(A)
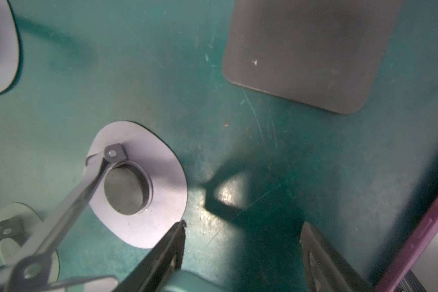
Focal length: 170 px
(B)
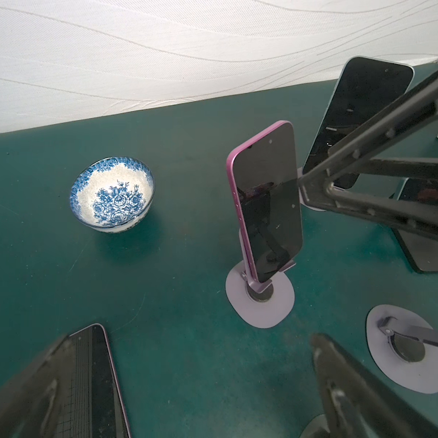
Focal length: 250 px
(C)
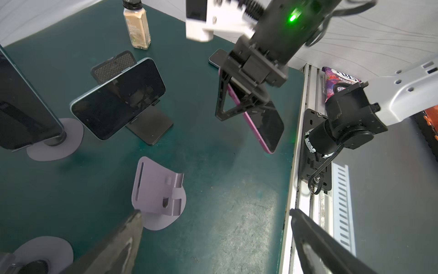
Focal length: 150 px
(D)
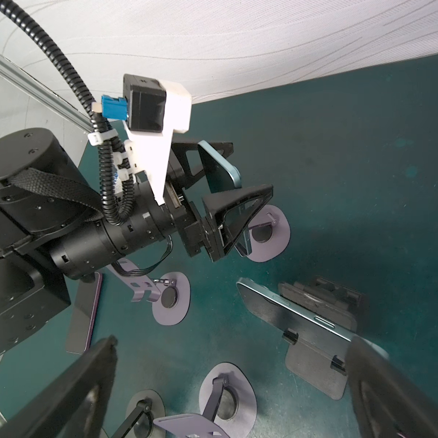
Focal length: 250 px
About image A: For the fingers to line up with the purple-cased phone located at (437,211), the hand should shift 8.6 cm to the right.
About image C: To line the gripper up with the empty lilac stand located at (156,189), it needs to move 7.6 cm to the left.
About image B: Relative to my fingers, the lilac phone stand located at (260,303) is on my right.
